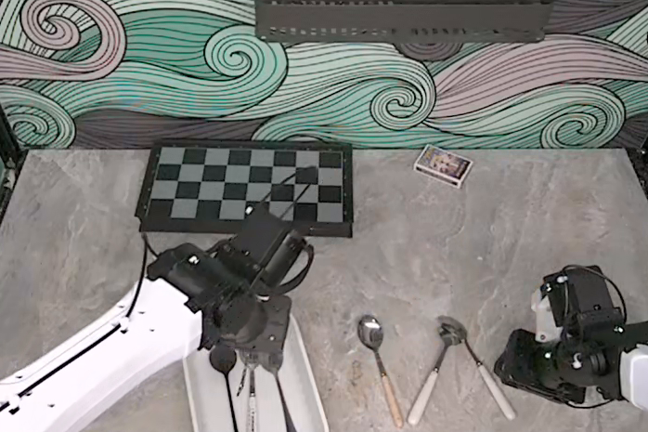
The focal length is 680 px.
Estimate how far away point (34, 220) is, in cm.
114.7
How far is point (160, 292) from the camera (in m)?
0.556
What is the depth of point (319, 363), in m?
0.970
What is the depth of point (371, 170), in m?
1.227
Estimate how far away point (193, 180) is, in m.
1.140
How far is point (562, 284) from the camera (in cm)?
74.6
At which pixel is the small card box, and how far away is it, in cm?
(451, 168), 119.9 cm
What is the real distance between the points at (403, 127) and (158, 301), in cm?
79.4
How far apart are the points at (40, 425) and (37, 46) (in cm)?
82.2
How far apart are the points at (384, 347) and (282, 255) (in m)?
0.391
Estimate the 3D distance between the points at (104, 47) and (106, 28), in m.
0.043
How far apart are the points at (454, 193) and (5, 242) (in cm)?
76.4
